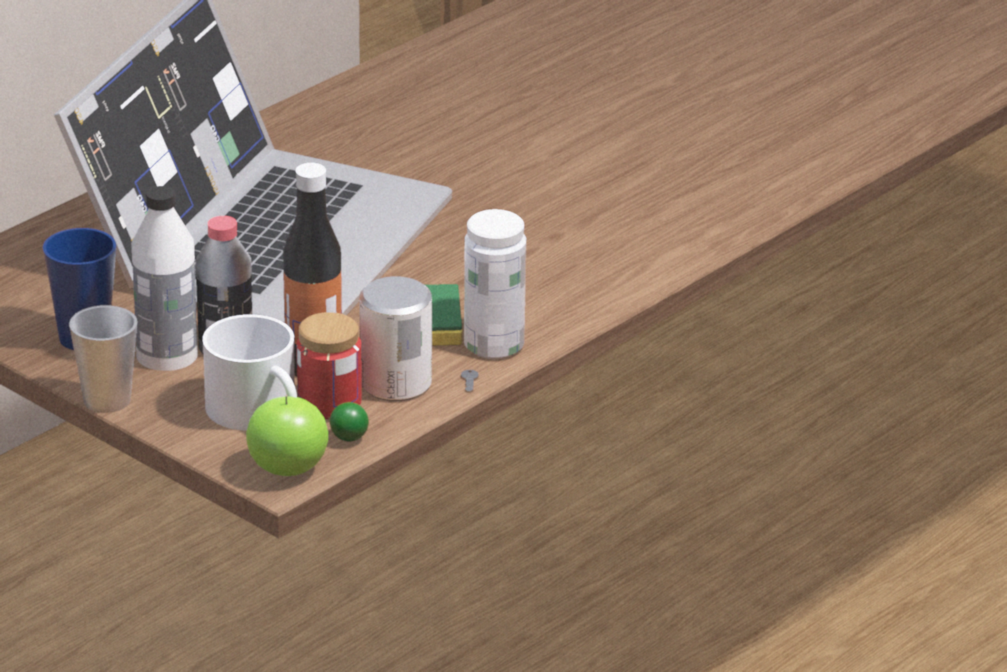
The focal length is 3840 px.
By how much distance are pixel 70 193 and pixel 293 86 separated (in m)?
0.43

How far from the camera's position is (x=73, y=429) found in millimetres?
5412

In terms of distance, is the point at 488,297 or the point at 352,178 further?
the point at 352,178

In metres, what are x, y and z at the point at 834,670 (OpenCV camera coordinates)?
(0.426, 0.430, 4.942)

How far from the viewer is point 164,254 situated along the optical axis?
3927mm

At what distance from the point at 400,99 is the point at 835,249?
1497 mm

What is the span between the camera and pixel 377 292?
392.3 centimetres

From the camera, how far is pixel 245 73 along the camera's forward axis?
5.44 meters

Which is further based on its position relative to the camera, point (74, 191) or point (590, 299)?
point (74, 191)

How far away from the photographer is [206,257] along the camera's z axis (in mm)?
3968

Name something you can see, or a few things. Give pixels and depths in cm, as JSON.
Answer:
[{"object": "bottle", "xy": [222, 276], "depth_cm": 396.4}, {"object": "cup", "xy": [79, 274], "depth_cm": 396.8}]

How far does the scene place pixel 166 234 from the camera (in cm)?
392.5

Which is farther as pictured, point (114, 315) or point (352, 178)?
point (352, 178)

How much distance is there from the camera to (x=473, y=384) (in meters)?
3.98

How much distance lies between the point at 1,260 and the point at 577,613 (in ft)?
3.81

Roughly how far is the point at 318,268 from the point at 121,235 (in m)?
0.30

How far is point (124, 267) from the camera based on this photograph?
162.00 inches

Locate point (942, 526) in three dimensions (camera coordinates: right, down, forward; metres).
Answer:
(0.599, 0.259, 5.229)
